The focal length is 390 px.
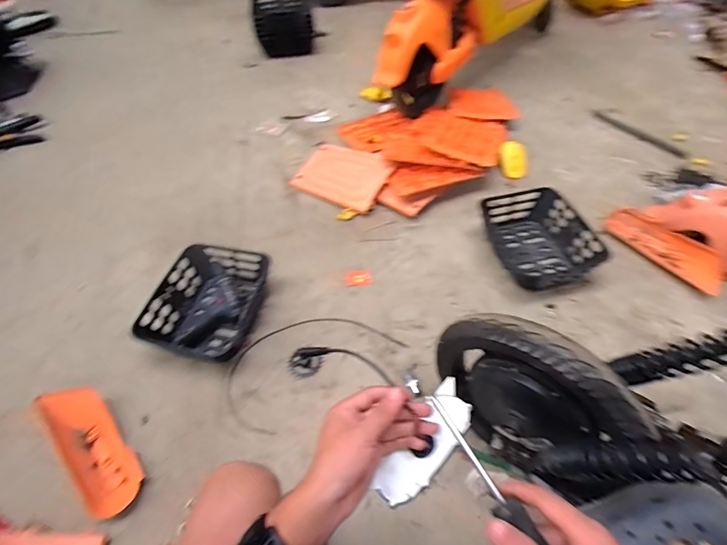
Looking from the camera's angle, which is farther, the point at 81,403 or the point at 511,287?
the point at 511,287

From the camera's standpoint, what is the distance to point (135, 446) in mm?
885

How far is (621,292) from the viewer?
110.4 centimetres

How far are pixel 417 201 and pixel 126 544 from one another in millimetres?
1138

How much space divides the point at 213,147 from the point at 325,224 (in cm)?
73.9

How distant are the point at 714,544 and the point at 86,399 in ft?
3.888

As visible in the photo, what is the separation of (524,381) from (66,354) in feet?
3.719

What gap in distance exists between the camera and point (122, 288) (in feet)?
4.036

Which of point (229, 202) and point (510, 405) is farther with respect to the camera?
point (229, 202)

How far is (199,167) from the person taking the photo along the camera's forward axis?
1.646 meters

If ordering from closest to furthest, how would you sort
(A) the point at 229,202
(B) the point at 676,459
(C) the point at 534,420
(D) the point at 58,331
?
(B) the point at 676,459 → (C) the point at 534,420 → (D) the point at 58,331 → (A) the point at 229,202

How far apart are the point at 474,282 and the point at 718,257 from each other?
2.200 ft

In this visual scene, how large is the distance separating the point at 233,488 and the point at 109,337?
826 mm

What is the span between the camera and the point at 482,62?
2158 millimetres

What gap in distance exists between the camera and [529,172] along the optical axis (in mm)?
1468

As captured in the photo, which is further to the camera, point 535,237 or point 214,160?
point 214,160

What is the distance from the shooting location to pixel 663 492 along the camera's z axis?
49.1cm

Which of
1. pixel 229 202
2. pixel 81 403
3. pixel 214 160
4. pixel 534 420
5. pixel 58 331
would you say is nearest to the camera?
pixel 534 420

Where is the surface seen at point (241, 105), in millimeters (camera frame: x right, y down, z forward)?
(-533, -730, 1701)

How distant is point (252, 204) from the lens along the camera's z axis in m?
1.350

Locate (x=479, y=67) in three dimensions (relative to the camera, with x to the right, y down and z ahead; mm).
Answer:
(643, -1130, 2147)

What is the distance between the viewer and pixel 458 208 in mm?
1279

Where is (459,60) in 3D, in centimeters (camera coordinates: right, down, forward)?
(37.0, -81.9, 150.3)
